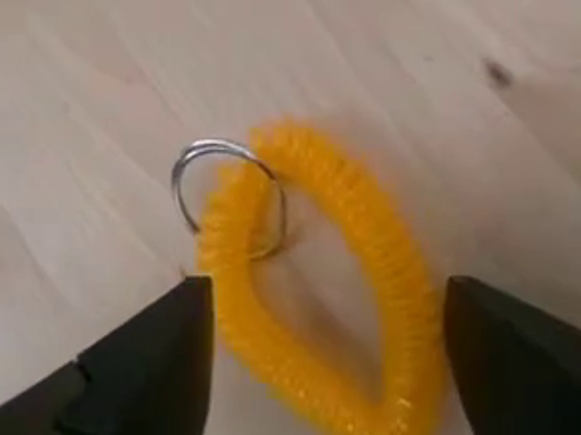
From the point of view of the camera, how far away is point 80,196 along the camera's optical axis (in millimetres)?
108

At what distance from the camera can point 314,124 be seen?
0.308 feet

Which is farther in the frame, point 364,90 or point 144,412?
point 364,90

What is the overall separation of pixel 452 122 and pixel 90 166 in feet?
0.191

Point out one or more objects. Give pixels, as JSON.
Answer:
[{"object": "metal ring", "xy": [222, 190]}]

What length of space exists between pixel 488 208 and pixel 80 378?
2.14 inches

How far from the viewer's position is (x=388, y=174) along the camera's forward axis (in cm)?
9.1

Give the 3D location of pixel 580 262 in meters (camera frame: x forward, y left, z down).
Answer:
(0.083, -0.037, 0.006)

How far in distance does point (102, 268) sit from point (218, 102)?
34 mm

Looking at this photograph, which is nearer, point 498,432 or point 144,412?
point 144,412

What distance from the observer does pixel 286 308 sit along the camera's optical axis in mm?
95

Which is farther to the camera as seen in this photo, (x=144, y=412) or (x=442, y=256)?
(x=442, y=256)

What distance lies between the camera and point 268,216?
95 mm

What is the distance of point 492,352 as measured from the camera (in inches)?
3.31

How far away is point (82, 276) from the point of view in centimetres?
10.8

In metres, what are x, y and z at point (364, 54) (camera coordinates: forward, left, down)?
(0.090, -0.010, -0.023)

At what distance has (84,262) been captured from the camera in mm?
108
